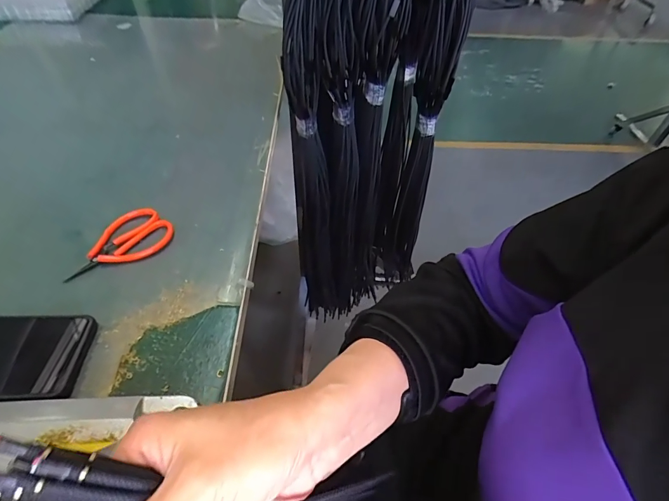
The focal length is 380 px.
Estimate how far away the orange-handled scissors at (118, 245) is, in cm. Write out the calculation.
Edge pixels: (63, 282), (172, 225)
Physical size parallel to the image plane ≈ 13.4 cm
Size in pixels = √((172 − 63)² + (282 − 225)²) = 123 px
Distance from the camera = focal length × physical size / size in pixels = 380 × 13.4 / 123 = 41.4 cm
